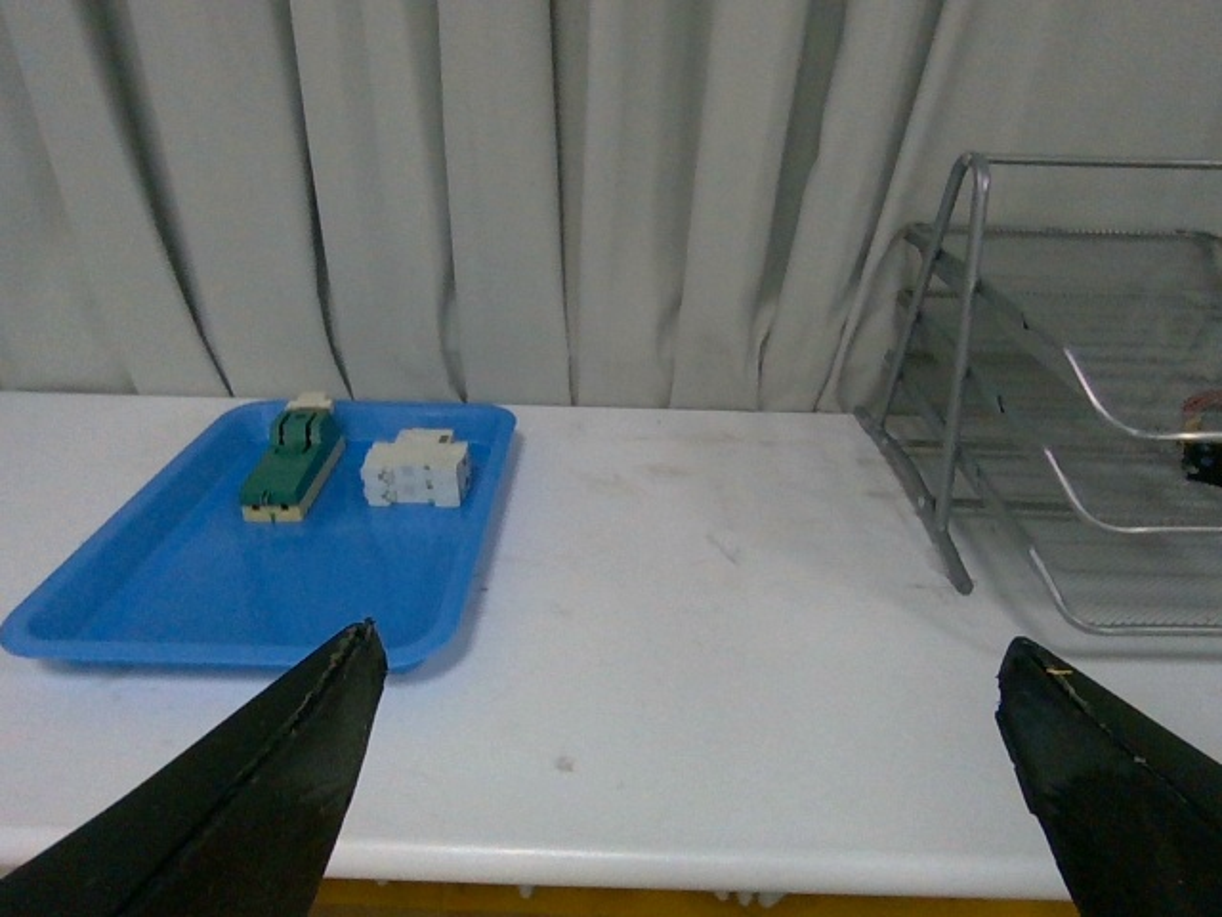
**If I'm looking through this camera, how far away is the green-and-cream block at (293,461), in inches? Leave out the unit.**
23.9

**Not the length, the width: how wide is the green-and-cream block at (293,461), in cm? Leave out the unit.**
5.4

